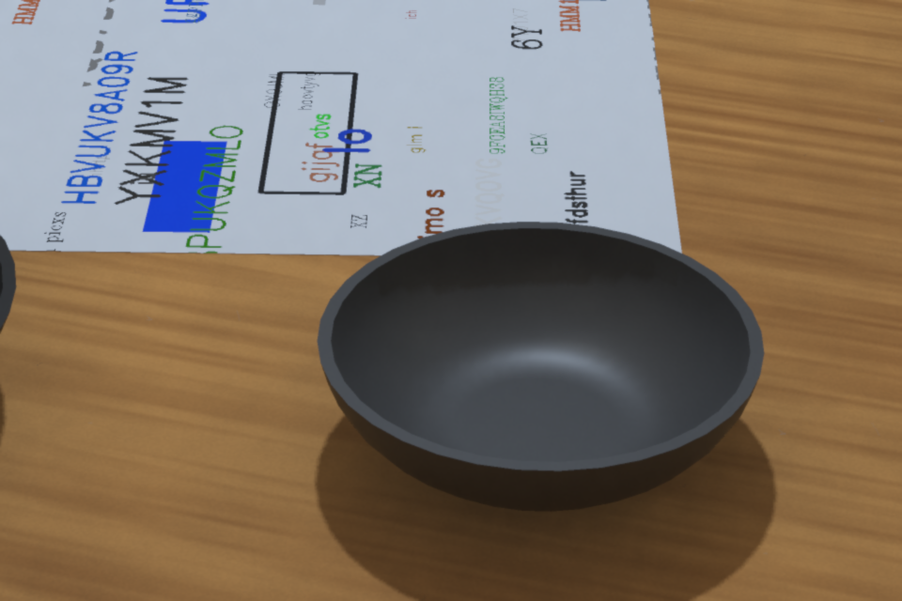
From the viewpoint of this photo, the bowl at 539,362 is 54.7 centimetres away.
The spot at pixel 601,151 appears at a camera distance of 63.9 centimetres.
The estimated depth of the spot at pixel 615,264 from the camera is 54.9 centimetres.
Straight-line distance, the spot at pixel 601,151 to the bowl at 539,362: 10.9 centimetres.
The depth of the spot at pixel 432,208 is 61.3 centimetres.
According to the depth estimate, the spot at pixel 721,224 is 60.8 centimetres from the camera.
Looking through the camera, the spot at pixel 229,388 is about 54.4 centimetres away.
